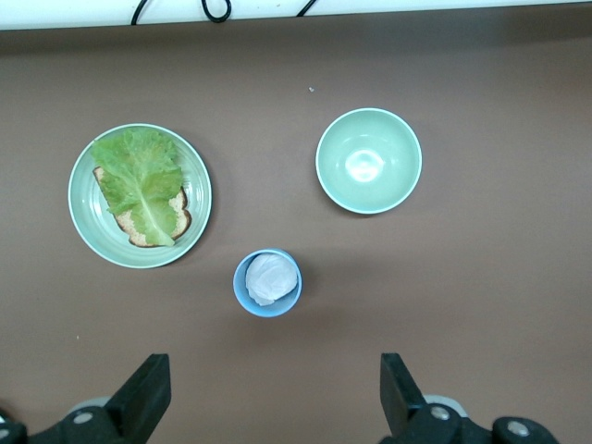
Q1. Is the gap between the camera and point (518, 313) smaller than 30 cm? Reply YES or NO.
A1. NO

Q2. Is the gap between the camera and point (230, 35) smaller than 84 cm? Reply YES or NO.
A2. YES

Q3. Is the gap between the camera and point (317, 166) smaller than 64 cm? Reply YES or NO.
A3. YES

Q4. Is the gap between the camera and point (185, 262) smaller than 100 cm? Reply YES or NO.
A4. YES

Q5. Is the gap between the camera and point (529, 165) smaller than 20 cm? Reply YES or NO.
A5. NO

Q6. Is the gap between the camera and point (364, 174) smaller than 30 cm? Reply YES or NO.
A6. NO

